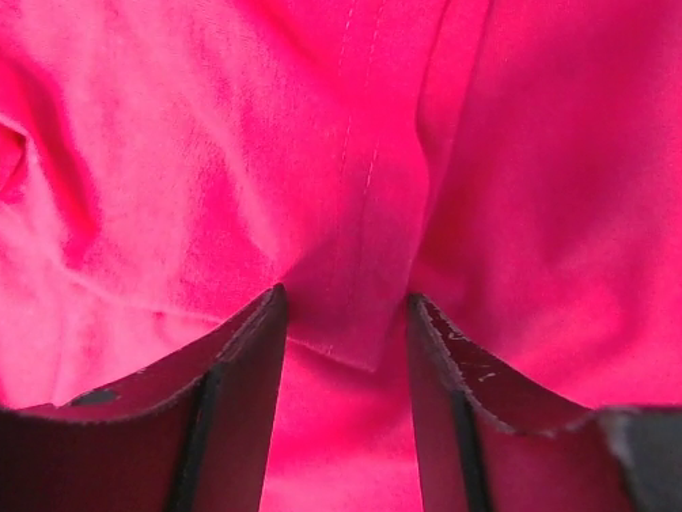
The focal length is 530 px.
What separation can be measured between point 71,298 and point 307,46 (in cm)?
10.7

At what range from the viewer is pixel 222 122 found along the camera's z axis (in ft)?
0.415

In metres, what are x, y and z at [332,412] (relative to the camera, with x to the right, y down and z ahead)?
(-0.003, 0.048, 0.164)

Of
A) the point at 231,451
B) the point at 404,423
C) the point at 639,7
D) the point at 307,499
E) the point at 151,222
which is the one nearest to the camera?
the point at 231,451

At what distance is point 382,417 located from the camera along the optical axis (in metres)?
0.164

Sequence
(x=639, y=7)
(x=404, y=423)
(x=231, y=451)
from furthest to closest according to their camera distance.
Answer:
1. (x=404, y=423)
2. (x=639, y=7)
3. (x=231, y=451)

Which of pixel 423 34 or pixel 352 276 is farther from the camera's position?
pixel 352 276

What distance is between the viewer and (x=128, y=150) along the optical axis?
0.139 meters

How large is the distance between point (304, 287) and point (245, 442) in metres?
0.051

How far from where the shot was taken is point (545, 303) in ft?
0.474

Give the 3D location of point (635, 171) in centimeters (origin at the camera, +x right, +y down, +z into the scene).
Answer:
(7.3, -2.1, 12.8)

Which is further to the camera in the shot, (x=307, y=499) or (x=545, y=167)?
(x=307, y=499)

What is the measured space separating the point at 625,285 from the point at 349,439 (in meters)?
0.093

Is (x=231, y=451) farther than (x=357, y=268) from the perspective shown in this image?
No

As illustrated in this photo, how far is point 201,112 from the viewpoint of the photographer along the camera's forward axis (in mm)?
127

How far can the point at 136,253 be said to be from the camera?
14.7cm

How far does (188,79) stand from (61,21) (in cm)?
3.6

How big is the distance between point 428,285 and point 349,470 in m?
0.076

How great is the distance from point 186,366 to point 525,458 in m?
0.063

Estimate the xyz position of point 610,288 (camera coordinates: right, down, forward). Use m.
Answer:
(0.073, 0.009, 0.140)

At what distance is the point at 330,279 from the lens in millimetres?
141

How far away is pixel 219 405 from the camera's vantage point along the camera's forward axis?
83mm

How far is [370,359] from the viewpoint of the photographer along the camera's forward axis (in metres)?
0.152
